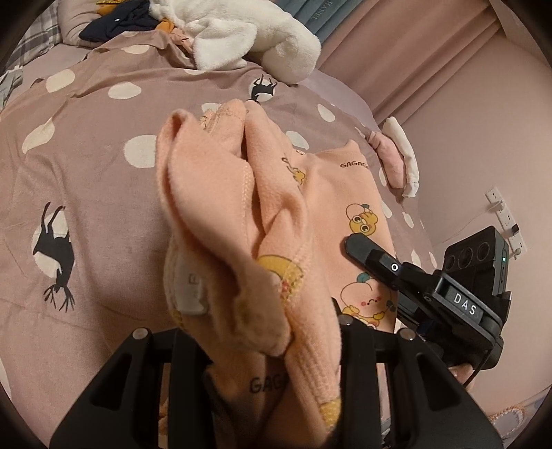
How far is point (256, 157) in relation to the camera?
0.09 m

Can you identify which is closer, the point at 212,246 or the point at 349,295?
the point at 212,246

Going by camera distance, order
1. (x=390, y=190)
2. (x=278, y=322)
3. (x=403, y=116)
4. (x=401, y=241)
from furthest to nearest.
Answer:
(x=403, y=116) > (x=390, y=190) > (x=401, y=241) > (x=278, y=322)

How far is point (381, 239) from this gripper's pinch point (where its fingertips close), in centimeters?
8.1

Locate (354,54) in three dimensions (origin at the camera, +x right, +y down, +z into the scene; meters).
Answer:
(0.462, -1.024, 0.900)

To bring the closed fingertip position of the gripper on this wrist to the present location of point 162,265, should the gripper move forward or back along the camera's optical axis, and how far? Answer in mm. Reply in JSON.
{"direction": "forward", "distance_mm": 37}

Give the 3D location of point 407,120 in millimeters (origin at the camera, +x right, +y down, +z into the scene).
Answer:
(1019, -821, 1282)

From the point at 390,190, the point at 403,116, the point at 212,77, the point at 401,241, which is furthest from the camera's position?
the point at 403,116

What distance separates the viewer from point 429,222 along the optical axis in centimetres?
101.7

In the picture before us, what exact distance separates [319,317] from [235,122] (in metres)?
0.09

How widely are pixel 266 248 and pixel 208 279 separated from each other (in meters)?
0.02

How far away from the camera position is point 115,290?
5.10 inches

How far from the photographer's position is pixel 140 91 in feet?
0.87

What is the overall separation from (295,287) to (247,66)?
0.53 meters

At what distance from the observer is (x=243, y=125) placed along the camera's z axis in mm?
96

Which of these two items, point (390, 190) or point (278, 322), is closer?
point (278, 322)

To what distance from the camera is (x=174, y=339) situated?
68mm

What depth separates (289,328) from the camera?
0.06 metres

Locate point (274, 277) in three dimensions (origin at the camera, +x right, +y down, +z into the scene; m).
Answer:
(-0.001, 0.017, 0.069)

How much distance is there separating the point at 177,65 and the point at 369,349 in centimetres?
55.8

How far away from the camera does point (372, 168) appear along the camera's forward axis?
605mm

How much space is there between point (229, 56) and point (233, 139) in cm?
43.6

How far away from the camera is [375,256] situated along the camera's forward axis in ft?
0.41

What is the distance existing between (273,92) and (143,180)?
1.330ft

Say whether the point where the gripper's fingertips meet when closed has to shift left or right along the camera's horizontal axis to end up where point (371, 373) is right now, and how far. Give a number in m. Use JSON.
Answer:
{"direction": "right", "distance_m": 0.031}

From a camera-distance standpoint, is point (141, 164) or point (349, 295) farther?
point (141, 164)

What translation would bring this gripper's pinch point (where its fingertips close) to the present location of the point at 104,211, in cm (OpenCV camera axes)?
(-16.6, -4.8, 2.3)
